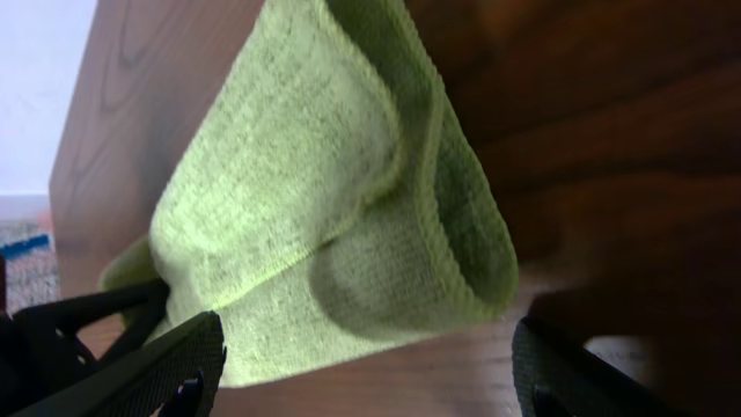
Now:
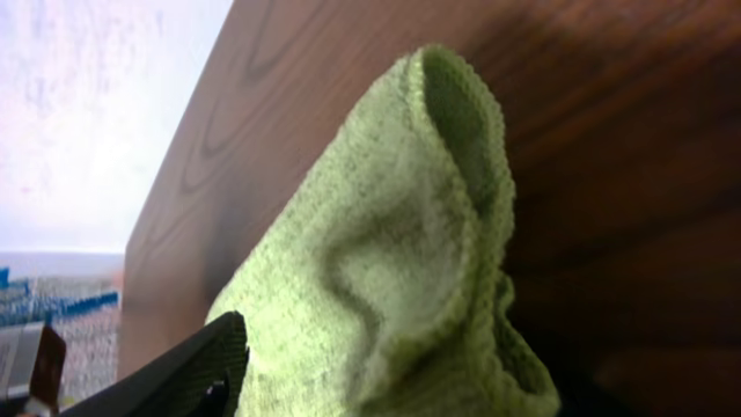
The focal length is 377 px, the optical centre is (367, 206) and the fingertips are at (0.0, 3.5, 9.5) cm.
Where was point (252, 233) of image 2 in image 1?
[184, 135]
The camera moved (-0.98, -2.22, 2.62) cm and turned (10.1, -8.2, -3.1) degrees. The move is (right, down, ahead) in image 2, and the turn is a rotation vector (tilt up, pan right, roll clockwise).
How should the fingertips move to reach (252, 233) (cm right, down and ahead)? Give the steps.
In image 1: (184, 135)
Lens distortion: small
Corrected for the turn = (184, 135) rotated by (-10.1, 8.2, 3.1) degrees = (251, 197)
Parallax in y = 197 − 233 = -36 px
Pixels from centre = 197 − 206 = -9 px
Depth = (focal length × move down − pixels from centre × move ahead) / parallax = (377 × (-2.22) − (-9) × 2.62) / (-36) = (-836.94 − (-23.58)) / (-36) = -813.36 / (-36) = 22.6 cm
Right of the camera = (x − centre x) × depth / focal length = (252 − 367) × 22.6 / 377 = -6.9 cm
Down from the camera = (y − centre y) × depth / focal length = (233 − 206) × 22.6 / 377 = 1.6 cm
From the fingertips = (right, down, depth) − fingertips = (-6.9, 1.6, 22.6) − (0.0, 3.5, 9.5) = (-6.9, -1.9, 13.1) cm
Would closing now pinch that exact spot? no
